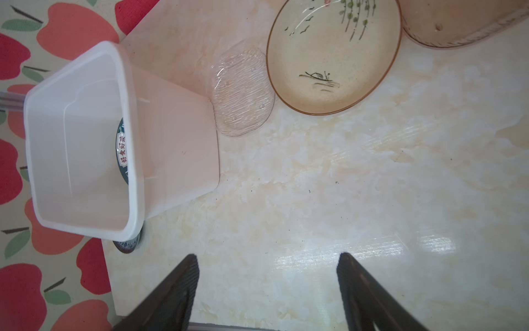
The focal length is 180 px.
Input: Are my fingertips within 400 mm of the cream willow-painted plate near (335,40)? True or false?
Output: True.
